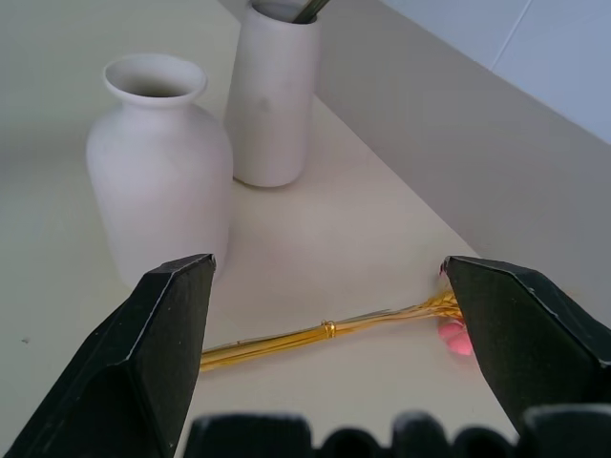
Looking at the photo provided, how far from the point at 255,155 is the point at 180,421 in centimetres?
26.3

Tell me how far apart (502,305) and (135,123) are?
170 mm

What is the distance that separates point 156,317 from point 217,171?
5.97 inches

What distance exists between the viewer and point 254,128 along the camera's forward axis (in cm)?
30.0

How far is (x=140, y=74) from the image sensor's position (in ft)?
0.631

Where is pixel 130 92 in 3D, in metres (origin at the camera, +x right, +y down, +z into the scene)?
(-0.086, -0.069, 0.189)

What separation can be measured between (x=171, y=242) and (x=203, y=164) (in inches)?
1.98

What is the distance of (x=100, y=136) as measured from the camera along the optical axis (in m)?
0.191

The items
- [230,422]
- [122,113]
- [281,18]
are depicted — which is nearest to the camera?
[230,422]

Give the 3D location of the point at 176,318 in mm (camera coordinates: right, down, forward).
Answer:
(-24, 17, 73)

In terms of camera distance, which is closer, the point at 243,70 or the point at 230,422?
the point at 230,422

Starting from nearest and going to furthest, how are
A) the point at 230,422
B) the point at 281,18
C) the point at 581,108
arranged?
1. the point at 230,422
2. the point at 281,18
3. the point at 581,108

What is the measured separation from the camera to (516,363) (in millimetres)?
73

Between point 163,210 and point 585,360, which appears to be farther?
point 163,210

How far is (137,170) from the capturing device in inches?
7.33

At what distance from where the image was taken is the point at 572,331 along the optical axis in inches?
2.40

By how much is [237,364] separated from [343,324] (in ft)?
0.246

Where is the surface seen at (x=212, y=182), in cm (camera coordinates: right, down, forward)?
(-4.9, -2.5, 20.7)

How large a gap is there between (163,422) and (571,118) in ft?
2.358

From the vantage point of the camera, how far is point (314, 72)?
11.82 inches

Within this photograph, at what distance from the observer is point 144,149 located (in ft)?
0.598

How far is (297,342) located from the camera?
0.801 feet

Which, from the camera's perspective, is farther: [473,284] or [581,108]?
[581,108]
